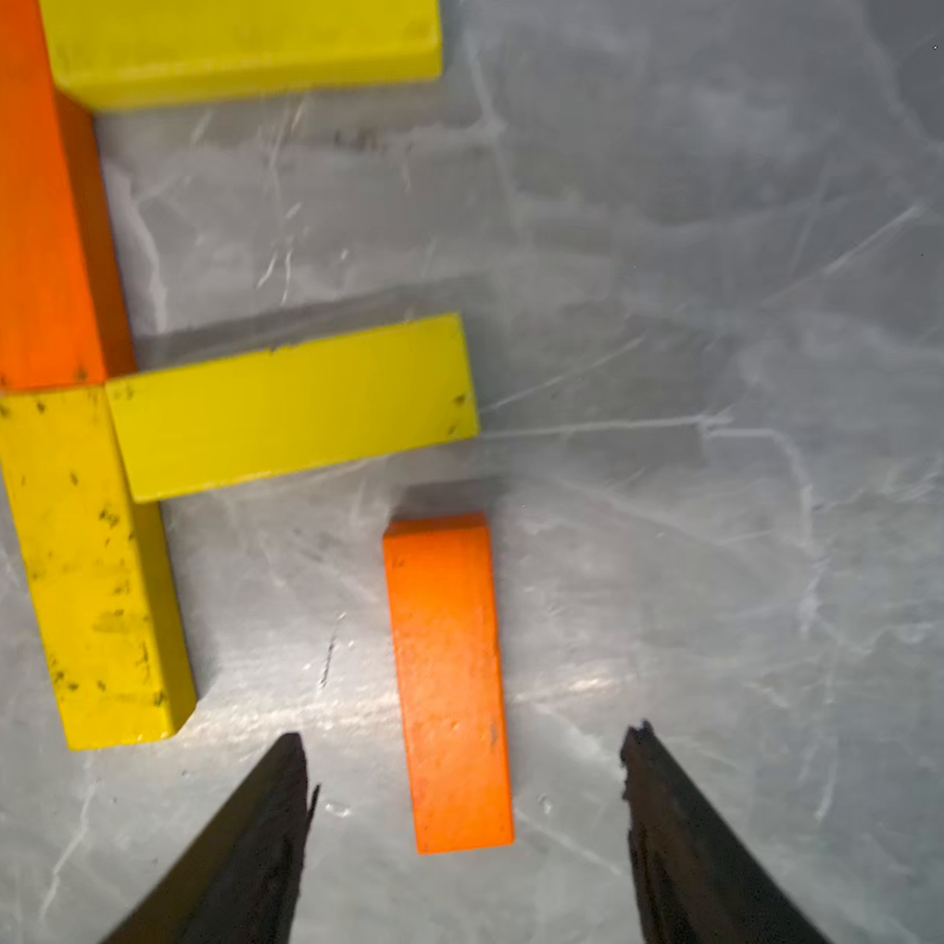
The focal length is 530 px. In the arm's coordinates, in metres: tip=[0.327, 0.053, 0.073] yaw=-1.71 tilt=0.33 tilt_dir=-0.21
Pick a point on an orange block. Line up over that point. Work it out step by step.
Orange block: pixel (448, 679)
Going straight down, the gripper lands at: (467, 637)
Gap right in the picture ≈ -0.006 m
Gap up in the picture ≈ -0.011 m
Picture right, in the arm's axes = (cos(yaw), sin(yaw)) = (cos(-1.71), sin(-1.71)) = (-0.139, -0.990)
Picture up, in the arm's axes = (-sin(yaw), cos(yaw)) = (0.990, -0.139)
Move = gap right × picture right + gap up × picture up = -0.006 × (-0.139, -0.990) + (-0.011) × (0.990, -0.139) = (-0.010, 0.007) m
Target = tip + move = (0.327, 0.053) + (-0.010, 0.007) = (0.317, 0.060) m
Length of the move = √((-0.010)² + 0.007²) = 0.012 m
Lined up before the move (within 0.02 m)? 0.012 < 0.02, so yes
